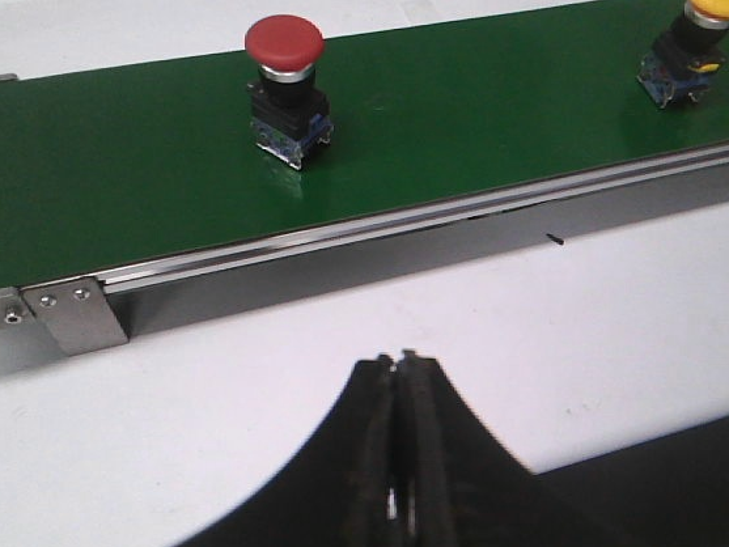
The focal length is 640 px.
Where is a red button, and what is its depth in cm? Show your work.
Pixel: (282, 41)
Opposite edges: (245, 43), (323, 43)
Size in the image = 323 - 245 = 78 px
Physical size ≈ 3.7 cm
Distance from the camera = focal length × physical size / size in the image = 640 × 3.7 / 78 = 30.4 cm
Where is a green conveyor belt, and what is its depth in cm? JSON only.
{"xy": [107, 168], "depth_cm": 35.3}
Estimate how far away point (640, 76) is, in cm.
42.1
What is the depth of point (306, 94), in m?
0.330
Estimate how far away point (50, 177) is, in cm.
34.6
